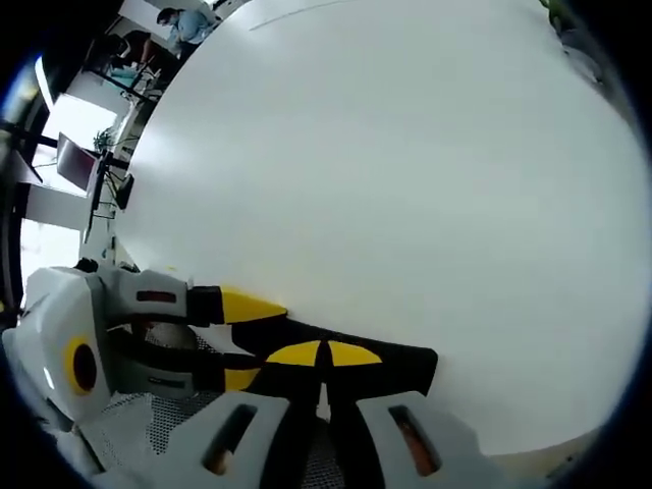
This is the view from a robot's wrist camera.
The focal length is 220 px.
For the log: distance between the remote control at (x=402, y=367) and the wide white tabletop at (x=387, y=153) in millimeters?
141
For the log: distance between the spot at (x=342, y=260) and the spot at (x=388, y=318) in millimeters?
48
For the log: distance between the spot at (x=227, y=349) and the spot at (x=408, y=79) in millimeters?
296
For the log: distance between the spot at (x=352, y=219) and the spot at (x=350, y=316) in millimeters?
64
is the spot at (x=429, y=130) further away than 300 mm from cam
No
